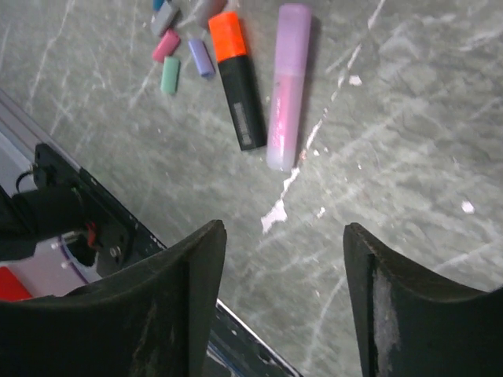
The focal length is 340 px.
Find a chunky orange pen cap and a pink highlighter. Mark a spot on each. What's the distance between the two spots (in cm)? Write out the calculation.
Chunky orange pen cap: pixel (223, 23), depth ≈ 25.7 cm
Pink highlighter: pixel (295, 17), depth ≈ 22.7 cm
Difference in the image plane ≈ 5.5 cm
Depth difference = 25.7 − 22.7 = 3.0 cm
Distance = √(difference in the image plane² + depth difference²) = √(5.5² + 3.0²) = 6.3 cm
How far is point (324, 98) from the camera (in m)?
0.249
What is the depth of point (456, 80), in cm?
20.5
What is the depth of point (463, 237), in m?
0.224
